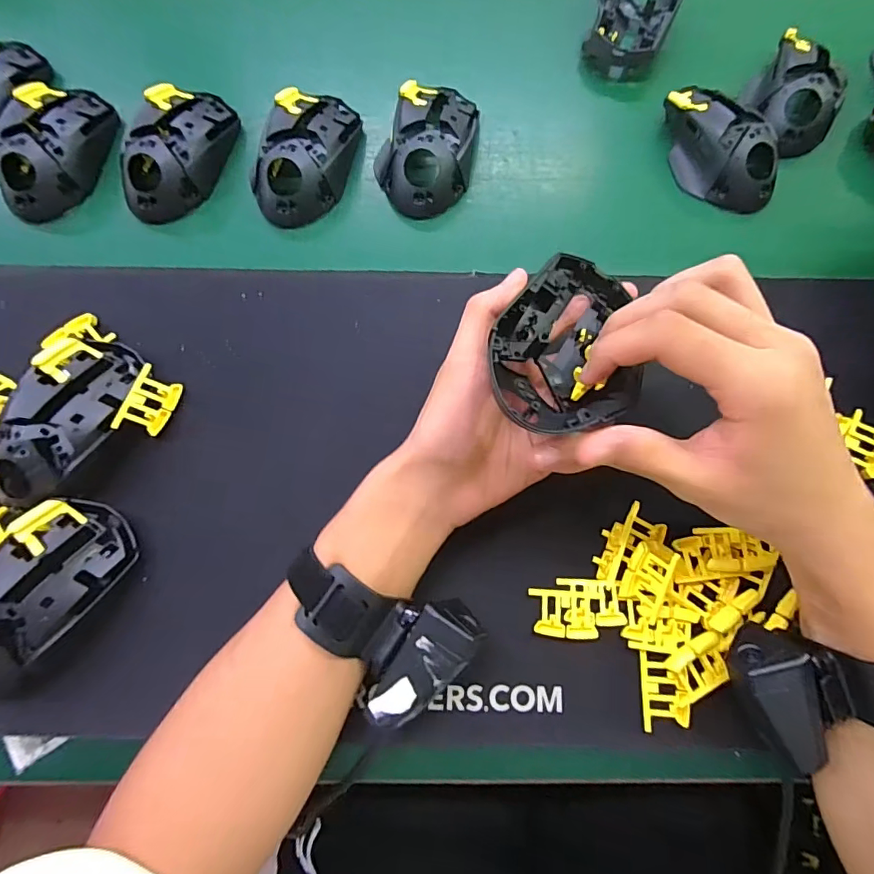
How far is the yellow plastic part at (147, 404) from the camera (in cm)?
31.9
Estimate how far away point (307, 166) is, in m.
0.358
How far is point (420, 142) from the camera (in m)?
0.357
